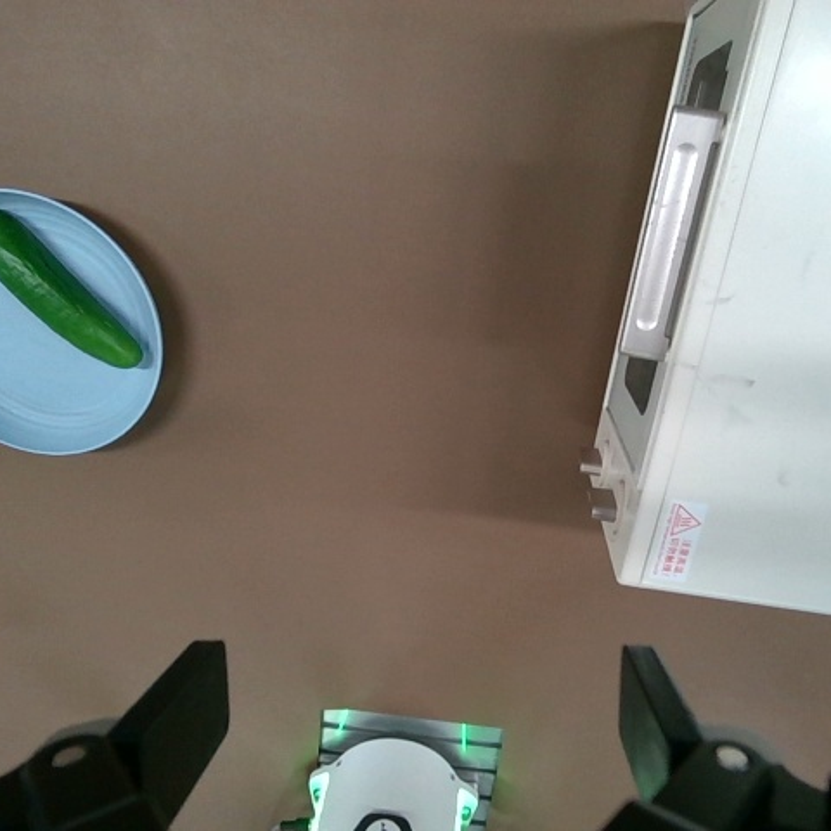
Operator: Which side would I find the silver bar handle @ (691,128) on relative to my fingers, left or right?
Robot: Right
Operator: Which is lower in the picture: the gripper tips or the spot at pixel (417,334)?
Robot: The gripper tips
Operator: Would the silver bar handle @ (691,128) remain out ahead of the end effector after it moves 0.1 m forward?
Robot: Yes
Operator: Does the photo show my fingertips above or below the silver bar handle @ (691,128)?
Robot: Below
